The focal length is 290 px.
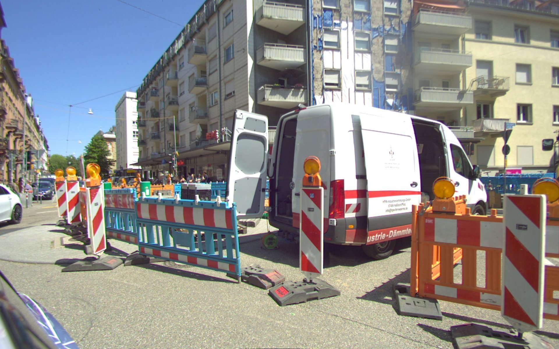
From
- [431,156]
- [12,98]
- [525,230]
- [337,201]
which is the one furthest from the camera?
[12,98]

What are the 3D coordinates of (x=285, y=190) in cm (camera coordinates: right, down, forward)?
(20, 32, 543)

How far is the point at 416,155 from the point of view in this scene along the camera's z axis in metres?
4.65

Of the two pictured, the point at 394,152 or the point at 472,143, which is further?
the point at 472,143

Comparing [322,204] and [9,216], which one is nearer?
[322,204]

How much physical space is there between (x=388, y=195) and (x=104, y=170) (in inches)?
3387

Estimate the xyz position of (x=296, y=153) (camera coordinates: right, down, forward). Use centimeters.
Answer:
(43, -38, 570)

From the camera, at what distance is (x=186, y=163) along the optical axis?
1246 inches

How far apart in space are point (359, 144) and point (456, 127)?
3272mm

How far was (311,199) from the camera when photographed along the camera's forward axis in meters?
5.55

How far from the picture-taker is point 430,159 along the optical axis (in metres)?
4.86

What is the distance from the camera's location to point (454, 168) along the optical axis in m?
5.99

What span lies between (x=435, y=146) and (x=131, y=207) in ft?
17.3

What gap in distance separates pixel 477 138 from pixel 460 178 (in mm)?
963

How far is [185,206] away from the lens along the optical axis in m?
8.81

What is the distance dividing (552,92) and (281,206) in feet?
98.6

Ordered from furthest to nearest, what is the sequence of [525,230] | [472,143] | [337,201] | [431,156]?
[525,230]
[472,143]
[431,156]
[337,201]

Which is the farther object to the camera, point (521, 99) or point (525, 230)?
point (521, 99)

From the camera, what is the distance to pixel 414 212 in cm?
450

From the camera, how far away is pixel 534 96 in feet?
77.3

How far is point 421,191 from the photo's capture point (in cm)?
463

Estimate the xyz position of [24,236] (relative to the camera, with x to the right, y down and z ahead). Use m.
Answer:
(-5.74, 1.41, 6.64)

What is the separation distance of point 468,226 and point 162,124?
37953 millimetres
